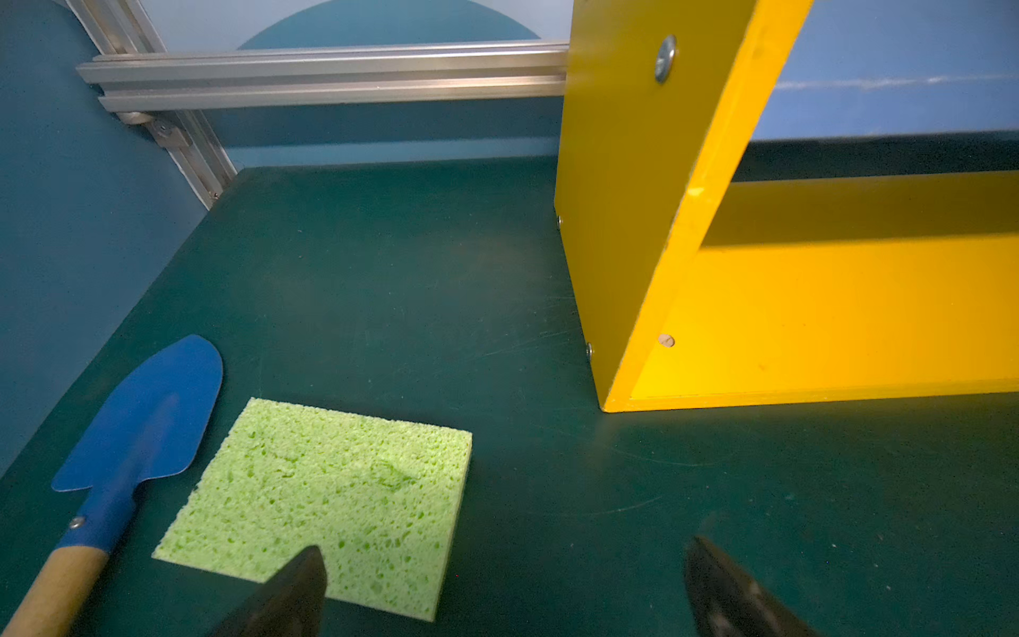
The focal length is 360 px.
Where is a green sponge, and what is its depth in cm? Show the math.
Location: (348, 483)
Edges: (205, 471), (454, 527)
Size in the image = √((454 - 205)² + (527 - 471)²) = 255 px
True size ≈ 11.5 cm
Distance from the camera = focal length · true size / size in the image = 360 · 11.5 / 255 = 16.2 cm
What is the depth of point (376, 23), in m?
0.310
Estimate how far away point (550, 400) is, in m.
0.201
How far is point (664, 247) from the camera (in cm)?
11.6
